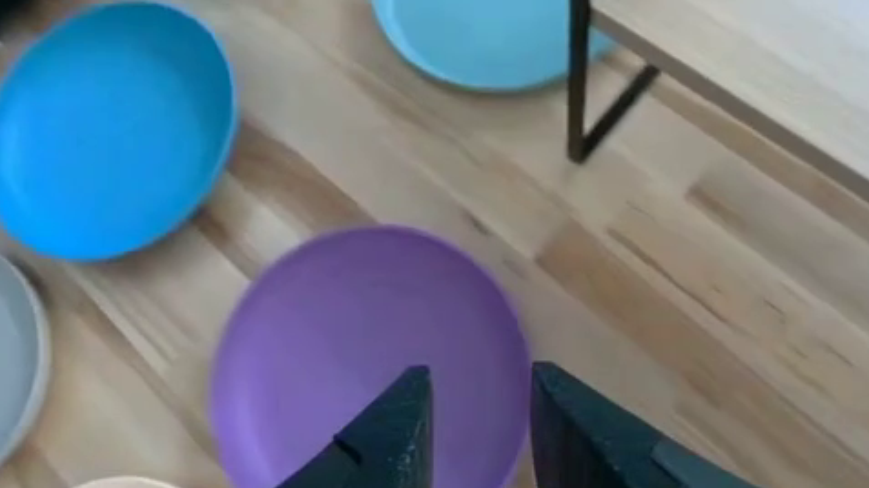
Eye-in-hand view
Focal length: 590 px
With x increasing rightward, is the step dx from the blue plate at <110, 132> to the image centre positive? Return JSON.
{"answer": "yes"}
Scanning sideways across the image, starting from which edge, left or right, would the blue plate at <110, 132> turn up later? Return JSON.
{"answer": "right"}
